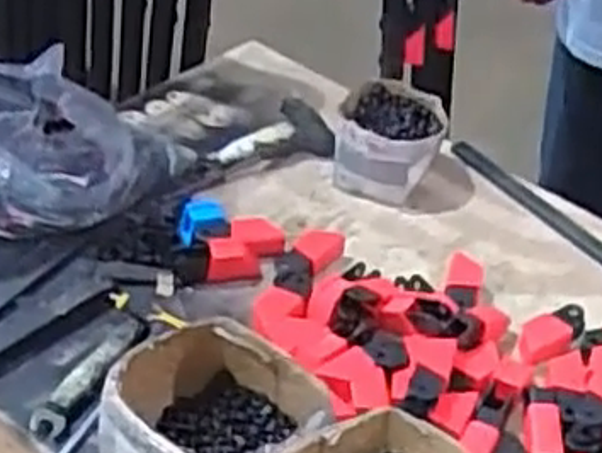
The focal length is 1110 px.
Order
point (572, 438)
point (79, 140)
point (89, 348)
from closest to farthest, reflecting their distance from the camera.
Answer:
point (572, 438) → point (89, 348) → point (79, 140)

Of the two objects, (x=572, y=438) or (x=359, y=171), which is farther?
(x=359, y=171)

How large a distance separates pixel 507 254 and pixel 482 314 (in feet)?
0.466

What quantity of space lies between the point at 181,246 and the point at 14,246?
6.74 inches

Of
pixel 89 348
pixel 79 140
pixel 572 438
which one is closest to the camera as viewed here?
pixel 572 438

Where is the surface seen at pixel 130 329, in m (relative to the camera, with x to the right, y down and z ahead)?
(-0.156, 0.095, 1.035)

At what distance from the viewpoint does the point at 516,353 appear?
1016mm

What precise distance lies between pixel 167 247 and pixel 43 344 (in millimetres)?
168

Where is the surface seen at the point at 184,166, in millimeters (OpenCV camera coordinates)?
(-131, -68, 1290)

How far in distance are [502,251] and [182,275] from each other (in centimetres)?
34.0

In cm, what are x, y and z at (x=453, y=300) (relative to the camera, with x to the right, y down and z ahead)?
(14.3, 7.0, 104.0)

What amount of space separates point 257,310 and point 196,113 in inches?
15.96

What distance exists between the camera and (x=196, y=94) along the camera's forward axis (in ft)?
4.676

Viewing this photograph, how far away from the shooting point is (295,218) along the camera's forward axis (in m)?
1.216

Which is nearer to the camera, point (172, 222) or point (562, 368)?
point (562, 368)

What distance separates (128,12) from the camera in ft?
5.160

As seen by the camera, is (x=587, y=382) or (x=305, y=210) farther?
(x=305, y=210)

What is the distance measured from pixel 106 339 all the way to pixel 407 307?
0.277 metres

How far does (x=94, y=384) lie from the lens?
0.967 m

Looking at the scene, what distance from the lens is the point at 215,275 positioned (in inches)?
43.96

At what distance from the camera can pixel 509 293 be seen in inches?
44.04

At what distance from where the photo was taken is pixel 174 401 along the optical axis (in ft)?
3.139

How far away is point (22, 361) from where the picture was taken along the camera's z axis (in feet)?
3.340
